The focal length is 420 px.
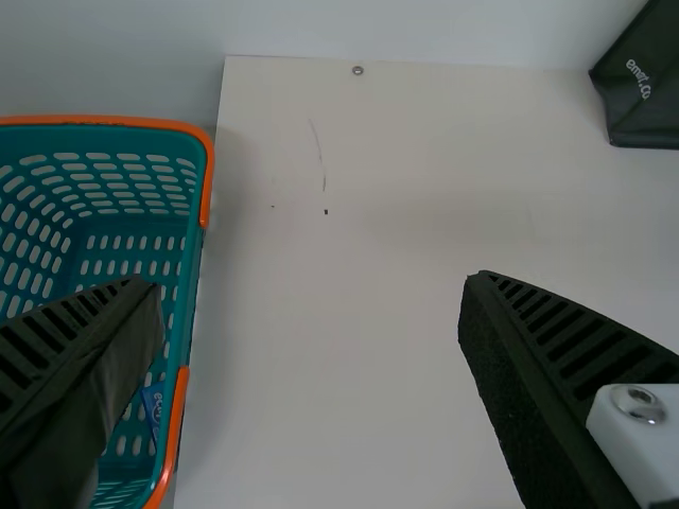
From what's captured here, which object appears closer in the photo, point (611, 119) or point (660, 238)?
point (660, 238)

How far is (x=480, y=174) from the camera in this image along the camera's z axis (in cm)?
48.2

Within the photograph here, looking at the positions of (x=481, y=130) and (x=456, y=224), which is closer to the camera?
(x=456, y=224)

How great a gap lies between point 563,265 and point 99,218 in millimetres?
593

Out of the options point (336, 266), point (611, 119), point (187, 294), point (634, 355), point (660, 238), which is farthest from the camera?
point (611, 119)

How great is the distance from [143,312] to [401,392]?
32.6 centimetres

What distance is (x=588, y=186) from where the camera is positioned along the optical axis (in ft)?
1.589

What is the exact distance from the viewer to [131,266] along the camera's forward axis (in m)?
0.562

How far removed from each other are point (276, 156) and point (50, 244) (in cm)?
31.3

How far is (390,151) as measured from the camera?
0.487 meters

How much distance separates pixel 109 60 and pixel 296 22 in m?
0.251

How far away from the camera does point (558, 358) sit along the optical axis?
0.267ft

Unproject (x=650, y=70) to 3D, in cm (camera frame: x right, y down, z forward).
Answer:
(35.4, -20.2, 46.6)

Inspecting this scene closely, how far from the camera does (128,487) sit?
1.367ft

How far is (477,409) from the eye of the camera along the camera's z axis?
383 millimetres

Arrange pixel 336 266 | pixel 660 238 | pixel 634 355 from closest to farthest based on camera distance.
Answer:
pixel 634 355
pixel 336 266
pixel 660 238

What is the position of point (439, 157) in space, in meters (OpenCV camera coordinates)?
(0.118, -0.107, 0.487)

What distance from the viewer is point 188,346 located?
371 millimetres

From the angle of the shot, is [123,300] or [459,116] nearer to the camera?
[123,300]

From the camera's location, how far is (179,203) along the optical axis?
544mm

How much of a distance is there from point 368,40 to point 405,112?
0.101 metres

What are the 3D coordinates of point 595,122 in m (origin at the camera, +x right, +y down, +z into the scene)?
(0.326, -0.160, 0.522)

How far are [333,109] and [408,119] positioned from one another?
9.3 centimetres
